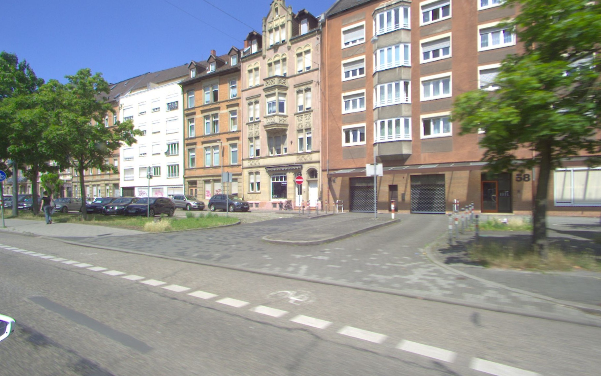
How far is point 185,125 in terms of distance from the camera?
39807mm

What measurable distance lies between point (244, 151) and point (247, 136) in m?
1.60

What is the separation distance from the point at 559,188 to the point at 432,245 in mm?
15811

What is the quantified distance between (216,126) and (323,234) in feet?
94.4

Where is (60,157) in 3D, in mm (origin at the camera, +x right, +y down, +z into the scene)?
(-14980, -1809, 20233)

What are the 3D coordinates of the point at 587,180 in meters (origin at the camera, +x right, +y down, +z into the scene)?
(17.27, -0.42, 19.41)

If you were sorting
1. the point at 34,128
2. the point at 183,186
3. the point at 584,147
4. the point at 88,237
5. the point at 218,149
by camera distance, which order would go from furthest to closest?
the point at 183,186 > the point at 218,149 > the point at 34,128 > the point at 88,237 > the point at 584,147

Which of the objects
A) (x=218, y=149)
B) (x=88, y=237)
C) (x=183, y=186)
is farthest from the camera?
(x=183, y=186)

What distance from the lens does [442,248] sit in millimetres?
9166

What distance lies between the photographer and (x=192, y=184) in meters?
40.2

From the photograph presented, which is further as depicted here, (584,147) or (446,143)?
(446,143)

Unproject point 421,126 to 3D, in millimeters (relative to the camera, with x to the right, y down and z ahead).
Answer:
(8945, -4339, 24019)

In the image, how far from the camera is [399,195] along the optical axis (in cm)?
2500

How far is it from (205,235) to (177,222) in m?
4.44

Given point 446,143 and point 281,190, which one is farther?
point 281,190

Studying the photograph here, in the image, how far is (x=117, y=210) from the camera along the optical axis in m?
23.7

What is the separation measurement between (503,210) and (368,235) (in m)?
14.5

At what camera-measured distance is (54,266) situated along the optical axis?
24.7 ft

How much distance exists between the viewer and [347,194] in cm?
2752

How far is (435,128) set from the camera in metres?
24.0

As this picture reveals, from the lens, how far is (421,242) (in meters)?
11.1

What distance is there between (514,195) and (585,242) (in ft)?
41.6

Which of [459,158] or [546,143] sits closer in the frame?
[546,143]
